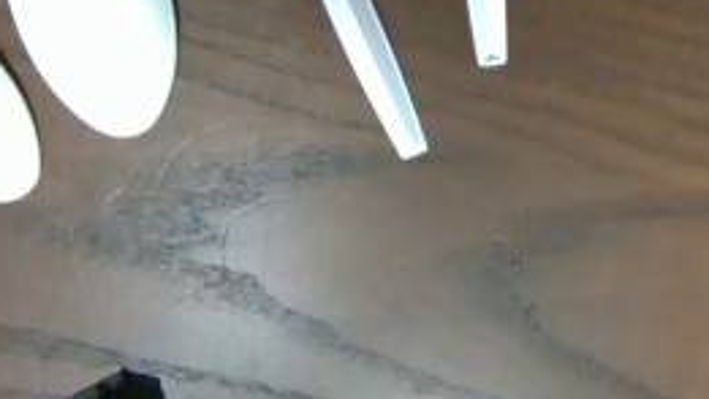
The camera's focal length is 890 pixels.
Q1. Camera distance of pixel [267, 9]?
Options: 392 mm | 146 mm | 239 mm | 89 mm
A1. 239 mm

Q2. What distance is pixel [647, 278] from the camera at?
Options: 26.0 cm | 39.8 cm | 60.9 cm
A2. 26.0 cm

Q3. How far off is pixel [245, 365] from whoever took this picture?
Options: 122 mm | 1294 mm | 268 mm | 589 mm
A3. 268 mm

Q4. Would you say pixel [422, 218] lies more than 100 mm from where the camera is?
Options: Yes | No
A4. Yes

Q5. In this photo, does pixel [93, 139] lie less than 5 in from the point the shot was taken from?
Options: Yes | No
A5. No

